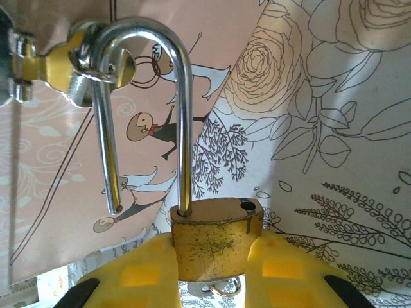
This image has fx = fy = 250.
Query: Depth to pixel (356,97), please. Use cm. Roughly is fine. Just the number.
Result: 7
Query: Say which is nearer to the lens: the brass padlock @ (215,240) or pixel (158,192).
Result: brass padlock @ (215,240)
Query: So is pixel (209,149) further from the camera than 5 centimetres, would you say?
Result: yes
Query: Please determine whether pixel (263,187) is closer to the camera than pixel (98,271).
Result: no
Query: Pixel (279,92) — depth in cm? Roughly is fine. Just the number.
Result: 9
